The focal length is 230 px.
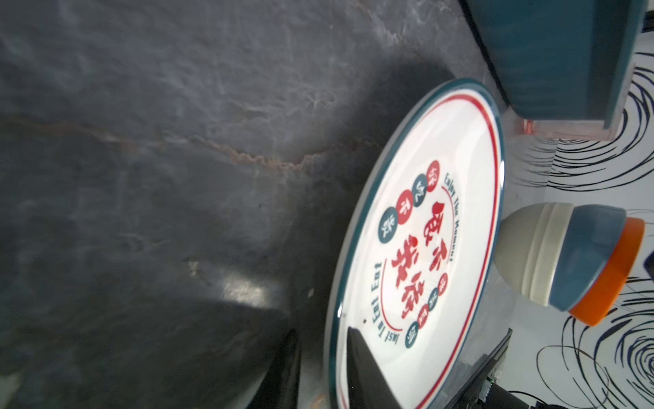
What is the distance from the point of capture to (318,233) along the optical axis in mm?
97

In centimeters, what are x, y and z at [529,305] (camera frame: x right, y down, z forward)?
(53.0, 23.5, 58.8)

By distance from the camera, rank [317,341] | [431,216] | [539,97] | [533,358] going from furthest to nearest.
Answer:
1. [533,358]
2. [539,97]
3. [431,216]
4. [317,341]

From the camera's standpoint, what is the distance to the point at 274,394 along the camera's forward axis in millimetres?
61

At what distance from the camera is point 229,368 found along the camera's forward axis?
80mm

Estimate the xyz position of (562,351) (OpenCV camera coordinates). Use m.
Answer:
(0.567, 0.319, 0.543)

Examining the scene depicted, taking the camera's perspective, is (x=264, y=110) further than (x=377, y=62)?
No

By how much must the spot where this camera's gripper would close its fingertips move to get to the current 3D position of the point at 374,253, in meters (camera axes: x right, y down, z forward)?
(0.026, -0.029, 0.022)

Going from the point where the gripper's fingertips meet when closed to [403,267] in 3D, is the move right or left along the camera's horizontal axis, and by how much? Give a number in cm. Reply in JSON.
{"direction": "right", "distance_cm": 4.9}

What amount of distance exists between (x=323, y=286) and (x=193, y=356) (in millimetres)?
53

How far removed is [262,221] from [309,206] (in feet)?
0.066

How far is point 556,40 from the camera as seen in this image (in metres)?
0.129

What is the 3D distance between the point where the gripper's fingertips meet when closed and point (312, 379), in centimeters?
3.2

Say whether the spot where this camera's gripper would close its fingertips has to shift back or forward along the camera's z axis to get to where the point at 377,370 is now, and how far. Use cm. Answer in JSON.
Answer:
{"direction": "back", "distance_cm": 2.5}

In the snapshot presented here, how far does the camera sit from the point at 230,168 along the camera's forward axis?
6.9cm

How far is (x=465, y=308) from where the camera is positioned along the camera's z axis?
0.206 m

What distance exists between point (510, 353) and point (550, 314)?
14.3cm

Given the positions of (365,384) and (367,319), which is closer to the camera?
(365,384)

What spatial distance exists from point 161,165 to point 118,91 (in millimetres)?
17

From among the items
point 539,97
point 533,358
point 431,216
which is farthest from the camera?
point 533,358

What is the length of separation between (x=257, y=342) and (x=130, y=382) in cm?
3.7

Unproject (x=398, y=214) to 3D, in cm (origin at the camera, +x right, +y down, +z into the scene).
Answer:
(4.0, 0.3, 12.5)

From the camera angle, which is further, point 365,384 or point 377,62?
point 377,62

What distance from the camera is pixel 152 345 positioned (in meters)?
0.064

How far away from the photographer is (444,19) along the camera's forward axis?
5.11 inches

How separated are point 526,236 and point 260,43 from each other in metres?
0.314

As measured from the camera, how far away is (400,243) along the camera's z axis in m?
0.132
